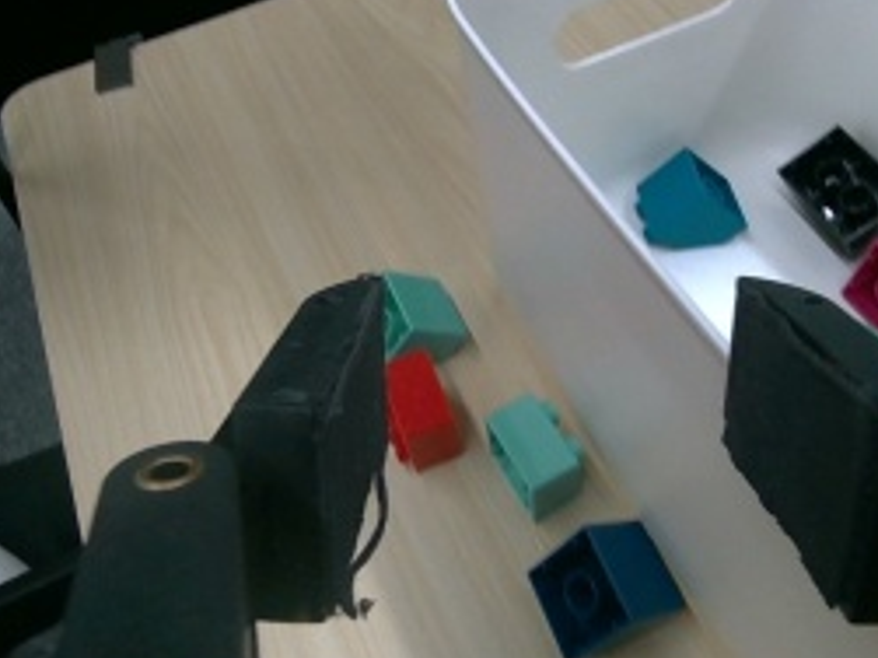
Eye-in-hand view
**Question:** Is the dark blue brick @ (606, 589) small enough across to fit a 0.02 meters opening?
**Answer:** no

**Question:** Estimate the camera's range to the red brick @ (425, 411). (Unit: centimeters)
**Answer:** 26.4 centimeters

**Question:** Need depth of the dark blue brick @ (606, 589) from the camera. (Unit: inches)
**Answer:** 9.2 inches

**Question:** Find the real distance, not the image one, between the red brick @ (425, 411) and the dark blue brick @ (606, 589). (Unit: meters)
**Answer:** 0.083 meters

